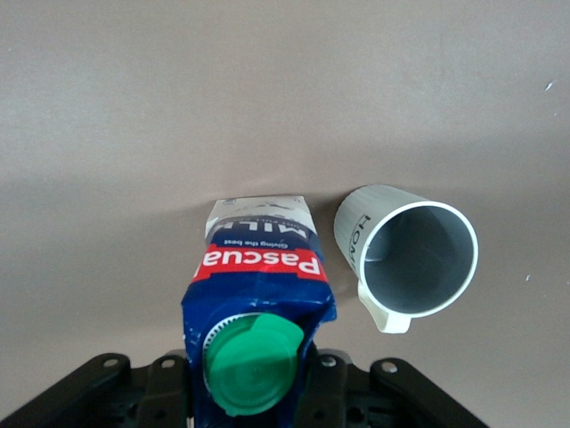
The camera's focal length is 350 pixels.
So how far is the milk at pixel (258, 276) from the point at (200, 63) in cm?
22.1 cm
What's the depth to the point at (473, 371) in cm?
37.1 cm
How much more depth does the cup at pixel (410, 259) have than the milk at pixel (258, 276) in cm?
18.1 cm
So is the point at (215, 241) further from the camera than 30 cm, would you say? Return a boolean.
false
Now determine: the point at (418, 234) or the point at (256, 338), which is farther from the camera?
the point at (418, 234)
